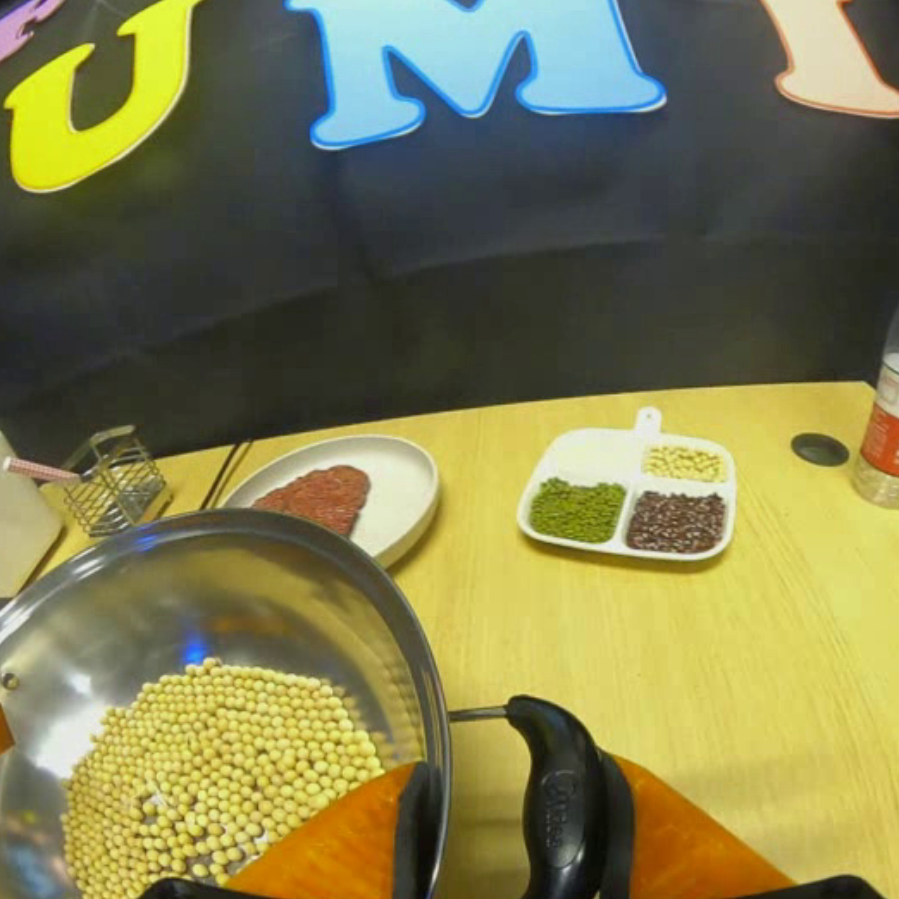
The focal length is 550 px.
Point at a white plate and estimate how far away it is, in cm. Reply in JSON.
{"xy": [591, 457], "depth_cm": 45.7}
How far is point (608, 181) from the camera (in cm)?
43.4
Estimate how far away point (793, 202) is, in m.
0.425
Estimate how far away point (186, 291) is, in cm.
49.3
